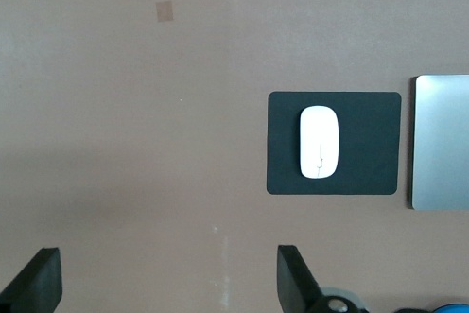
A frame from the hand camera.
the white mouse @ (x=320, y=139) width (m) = 0.060
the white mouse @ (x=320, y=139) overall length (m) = 0.112
